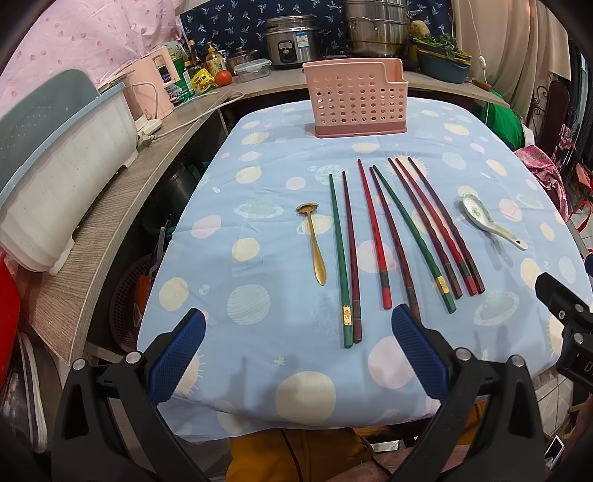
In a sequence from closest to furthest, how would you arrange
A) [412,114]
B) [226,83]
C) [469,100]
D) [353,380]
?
1. [353,380]
2. [412,114]
3. [469,100]
4. [226,83]

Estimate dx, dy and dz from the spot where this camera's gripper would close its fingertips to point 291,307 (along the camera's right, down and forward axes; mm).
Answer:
(-5, 30, 83)

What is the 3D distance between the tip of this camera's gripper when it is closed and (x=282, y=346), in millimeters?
88

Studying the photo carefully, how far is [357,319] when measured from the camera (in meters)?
0.19

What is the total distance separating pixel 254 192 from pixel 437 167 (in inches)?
11.47

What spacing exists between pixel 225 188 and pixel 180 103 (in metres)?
0.63

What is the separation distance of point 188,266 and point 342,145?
315mm

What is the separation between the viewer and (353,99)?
335 mm

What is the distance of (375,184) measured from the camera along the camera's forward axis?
29.6 cm

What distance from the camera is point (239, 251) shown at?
267mm

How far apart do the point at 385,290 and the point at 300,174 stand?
216 millimetres

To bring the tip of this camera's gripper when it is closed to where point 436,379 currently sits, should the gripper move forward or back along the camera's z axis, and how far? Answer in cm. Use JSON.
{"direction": "back", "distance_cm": 7.2}

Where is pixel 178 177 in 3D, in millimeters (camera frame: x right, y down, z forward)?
(-327, -175, 555)

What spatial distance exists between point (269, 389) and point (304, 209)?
21.2 cm

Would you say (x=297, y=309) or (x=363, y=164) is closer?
(x=297, y=309)

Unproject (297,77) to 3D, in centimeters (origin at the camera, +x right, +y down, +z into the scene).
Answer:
(0.2, -57.2, 64.9)

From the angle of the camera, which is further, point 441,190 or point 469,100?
point 469,100

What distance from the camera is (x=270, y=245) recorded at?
26.5 cm

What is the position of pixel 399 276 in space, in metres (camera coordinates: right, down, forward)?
(0.104, 0.036, 0.212)

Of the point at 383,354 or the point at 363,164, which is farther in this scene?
the point at 363,164

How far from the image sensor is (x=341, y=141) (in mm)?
380

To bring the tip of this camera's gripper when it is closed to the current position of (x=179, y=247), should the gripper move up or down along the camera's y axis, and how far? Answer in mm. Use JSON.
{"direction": "up", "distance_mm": 26}

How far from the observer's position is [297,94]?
2.024ft

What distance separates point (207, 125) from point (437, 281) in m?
0.76

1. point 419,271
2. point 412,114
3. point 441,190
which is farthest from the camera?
point 412,114

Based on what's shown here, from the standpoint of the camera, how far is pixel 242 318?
8.46 inches

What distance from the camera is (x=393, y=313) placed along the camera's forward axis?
0.11m
